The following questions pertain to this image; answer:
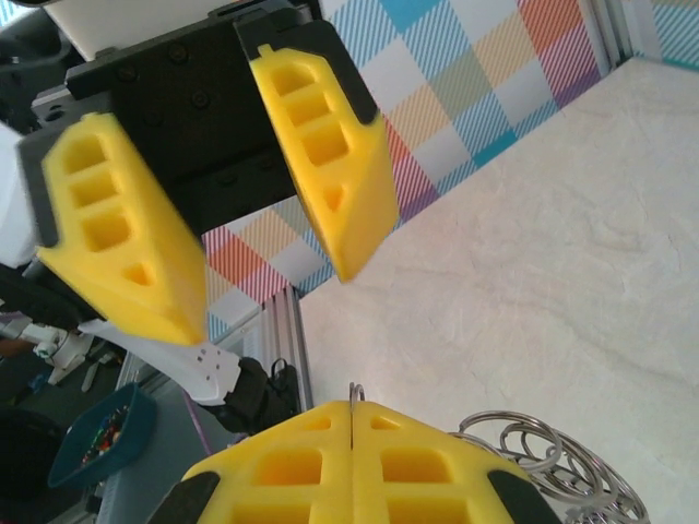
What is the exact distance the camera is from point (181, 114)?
0.459ft

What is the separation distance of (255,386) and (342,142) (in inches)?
20.70

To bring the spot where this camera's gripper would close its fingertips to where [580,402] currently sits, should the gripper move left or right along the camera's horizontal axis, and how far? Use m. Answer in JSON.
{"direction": "right", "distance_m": 0.233}

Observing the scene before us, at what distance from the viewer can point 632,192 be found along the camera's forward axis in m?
0.53

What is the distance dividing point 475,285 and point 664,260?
216 millimetres

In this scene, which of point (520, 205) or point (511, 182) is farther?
point (511, 182)

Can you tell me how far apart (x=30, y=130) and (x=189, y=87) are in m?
0.15

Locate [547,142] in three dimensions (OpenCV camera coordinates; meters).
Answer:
(0.327, -0.195, 0.685)

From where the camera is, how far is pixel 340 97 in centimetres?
11.0

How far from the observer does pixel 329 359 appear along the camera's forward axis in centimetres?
68.3

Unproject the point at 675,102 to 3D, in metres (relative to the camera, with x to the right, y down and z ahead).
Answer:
(0.453, -0.221, 0.581)

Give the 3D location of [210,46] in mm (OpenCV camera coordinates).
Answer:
(-41, -66, 130)

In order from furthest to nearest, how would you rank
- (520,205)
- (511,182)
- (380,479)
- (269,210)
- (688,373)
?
(269,210), (511,182), (520,205), (688,373), (380,479)

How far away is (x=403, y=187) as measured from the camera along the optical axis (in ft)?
2.69

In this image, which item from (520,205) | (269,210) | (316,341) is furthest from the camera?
(269,210)

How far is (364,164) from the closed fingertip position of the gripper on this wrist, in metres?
0.06

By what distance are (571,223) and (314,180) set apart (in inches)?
21.83

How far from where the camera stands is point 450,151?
793mm

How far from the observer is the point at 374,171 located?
0.343 feet

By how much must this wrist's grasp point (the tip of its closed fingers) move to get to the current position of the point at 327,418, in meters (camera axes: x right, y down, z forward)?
(-0.005, -0.005, -0.011)

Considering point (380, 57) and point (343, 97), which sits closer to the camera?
point (343, 97)

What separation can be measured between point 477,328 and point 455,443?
506 mm

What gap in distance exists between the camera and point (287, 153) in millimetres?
104

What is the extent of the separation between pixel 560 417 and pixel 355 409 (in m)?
0.42

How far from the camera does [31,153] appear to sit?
0.11 meters

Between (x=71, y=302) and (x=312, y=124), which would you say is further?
(x=71, y=302)

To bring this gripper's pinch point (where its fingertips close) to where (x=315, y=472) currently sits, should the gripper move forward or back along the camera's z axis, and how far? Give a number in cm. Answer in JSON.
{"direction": "back", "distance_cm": 2.3}
